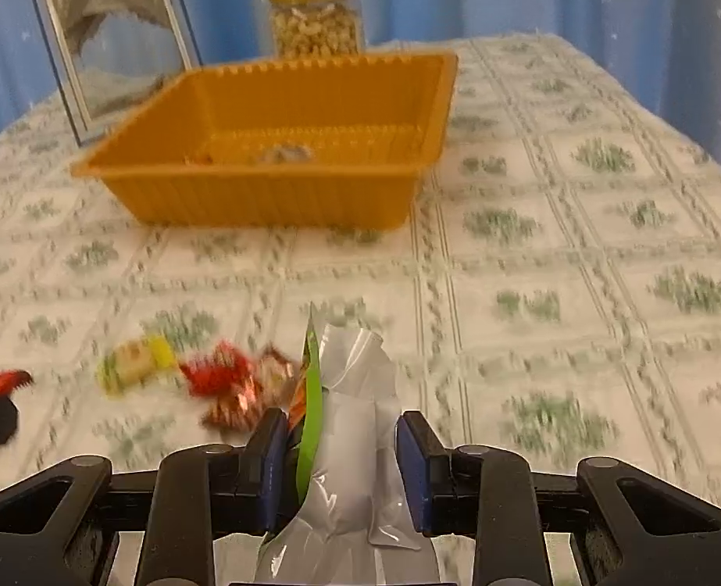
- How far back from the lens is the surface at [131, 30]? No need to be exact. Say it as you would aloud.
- five hundred eighty-nine millimetres
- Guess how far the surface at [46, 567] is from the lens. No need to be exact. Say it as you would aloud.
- fifty-six millimetres
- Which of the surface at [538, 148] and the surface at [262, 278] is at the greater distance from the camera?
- the surface at [538, 148]
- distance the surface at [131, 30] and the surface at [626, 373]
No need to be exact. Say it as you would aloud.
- six hundred thirteen millimetres
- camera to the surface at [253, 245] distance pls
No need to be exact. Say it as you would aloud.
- four hundred two millimetres
